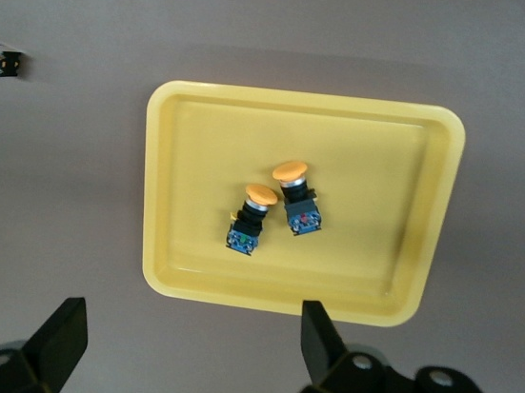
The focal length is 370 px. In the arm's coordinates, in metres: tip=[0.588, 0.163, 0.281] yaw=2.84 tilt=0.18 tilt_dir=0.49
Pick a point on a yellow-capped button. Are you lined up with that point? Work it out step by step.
Yellow-capped button: at (259, 193)
Where the gripper would land: (240, 168)
Error right in the image ≈ 0.023 m
Error up in the image ≈ -0.022 m
Image right, in the arm's axes = (cos(yaw), sin(yaw)) = (cos(2.84), sin(2.84)) = (-0.955, 0.297)
Image up, in the arm's axes = (-sin(yaw), cos(yaw)) = (-0.297, -0.955)
Move = error right × image right + error up × image up = 0.023 × (-0.955, 0.297) + (-0.022) × (-0.297, -0.955) = (-0.015, 0.028) m
Goal = tip + move = (0.588, 0.163) + (-0.015, 0.028) = (0.573, 0.191) m
Distance to move = √((-0.015)² + 0.028²) = 0.032 m
Lined up (within 0.02 m)? 0.032 ≥ 0.02, so no
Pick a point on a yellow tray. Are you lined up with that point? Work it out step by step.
Yellow tray: at (382, 159)
Where the gripper would land: (240, 168)
Error right in the image ≈ 0.161 m
Error up in the image ≈ 0.012 m
Image right, in the arm's axes = (cos(yaw), sin(yaw)) = (cos(2.84), sin(2.84)) = (-0.955, 0.297)
Image up, in the arm's axes = (-sin(yaw), cos(yaw)) = (-0.297, -0.955)
Move = error right × image right + error up × image up = 0.161 × (-0.955, 0.297) + 0.012 × (-0.297, -0.955) = (-0.157, 0.036) m
Goal = tip + move = (0.588, 0.163) + (-0.157, 0.036) = (0.431, 0.199) m
Distance to move = √((-0.157)² + 0.036²) = 0.161 m
Lined up (within 0.02 m)? 0.161 ≥ 0.02, so no
